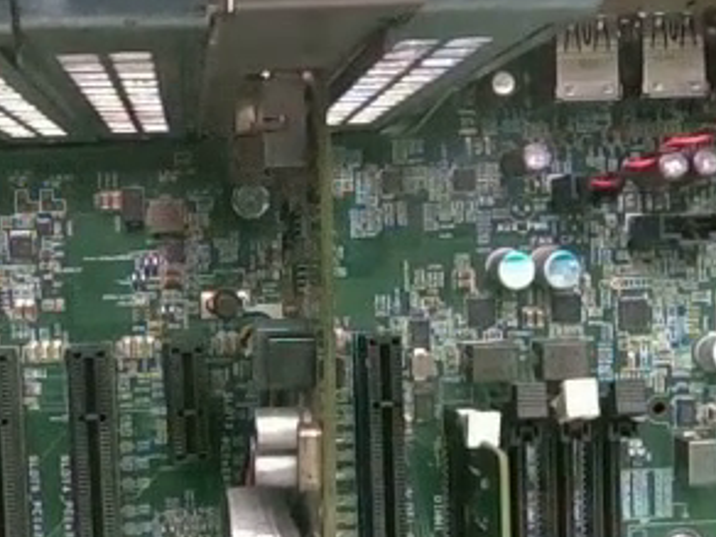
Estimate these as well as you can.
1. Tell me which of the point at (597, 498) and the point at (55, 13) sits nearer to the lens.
In the comparison between the point at (597, 498) and the point at (55, 13), the closer to the camera is the point at (55, 13).
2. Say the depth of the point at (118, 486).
The photo places the point at (118, 486) at a depth of 20.4 centimetres.
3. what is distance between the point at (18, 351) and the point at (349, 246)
Measured point to point, the point at (18, 351) and the point at (349, 246) are 7.5 centimetres apart.
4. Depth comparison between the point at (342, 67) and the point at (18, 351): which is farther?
Of the point at (342, 67) and the point at (18, 351), the one sitting further away is the point at (18, 351).
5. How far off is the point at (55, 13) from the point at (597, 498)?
The distance of the point at (597, 498) from the point at (55, 13) is about 16.6 centimetres.
